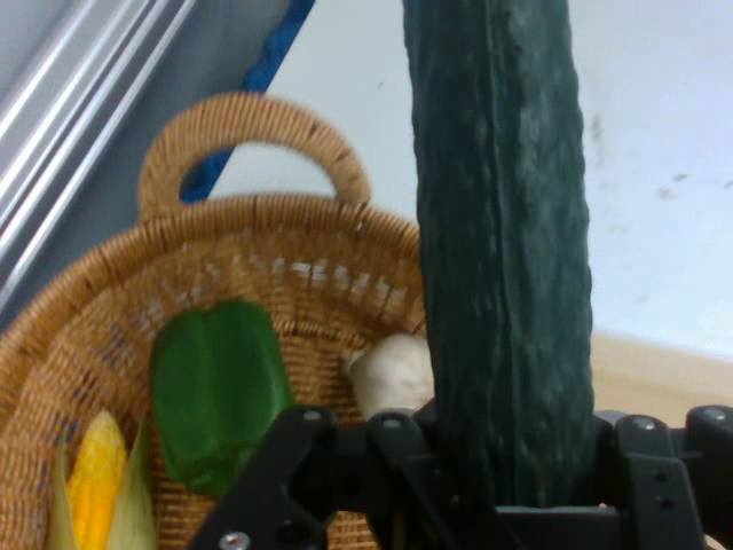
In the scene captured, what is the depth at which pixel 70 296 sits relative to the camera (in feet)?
1.101

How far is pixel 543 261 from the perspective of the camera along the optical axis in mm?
118

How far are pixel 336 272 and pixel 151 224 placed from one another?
0.098 metres

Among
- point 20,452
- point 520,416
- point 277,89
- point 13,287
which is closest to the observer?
point 520,416

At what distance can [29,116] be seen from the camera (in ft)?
1.353

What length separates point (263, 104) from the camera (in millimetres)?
332

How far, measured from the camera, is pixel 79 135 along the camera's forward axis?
43.0 cm

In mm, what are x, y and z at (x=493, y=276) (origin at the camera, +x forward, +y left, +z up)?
(117, -21, 0)

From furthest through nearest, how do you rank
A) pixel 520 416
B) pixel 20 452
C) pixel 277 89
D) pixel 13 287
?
pixel 277 89 > pixel 13 287 > pixel 20 452 > pixel 520 416

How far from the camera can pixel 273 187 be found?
44.0 centimetres

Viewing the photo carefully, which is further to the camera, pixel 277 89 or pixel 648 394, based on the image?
pixel 277 89

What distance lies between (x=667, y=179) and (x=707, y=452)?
32.9 cm

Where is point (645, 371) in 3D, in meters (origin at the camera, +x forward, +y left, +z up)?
(0.378, -0.150, -0.053)

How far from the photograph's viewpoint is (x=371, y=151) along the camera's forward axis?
0.441 metres

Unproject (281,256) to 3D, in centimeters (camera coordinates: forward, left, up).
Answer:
(37.3, 4.6, 1.0)

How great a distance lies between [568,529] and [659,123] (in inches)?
15.46

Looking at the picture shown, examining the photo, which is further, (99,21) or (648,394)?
(99,21)

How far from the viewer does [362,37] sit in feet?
1.573

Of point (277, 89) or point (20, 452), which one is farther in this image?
point (277, 89)

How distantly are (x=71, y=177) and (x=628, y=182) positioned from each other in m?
0.342

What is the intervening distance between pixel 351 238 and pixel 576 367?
248 millimetres

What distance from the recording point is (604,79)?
45.6cm

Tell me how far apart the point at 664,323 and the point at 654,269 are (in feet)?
0.107
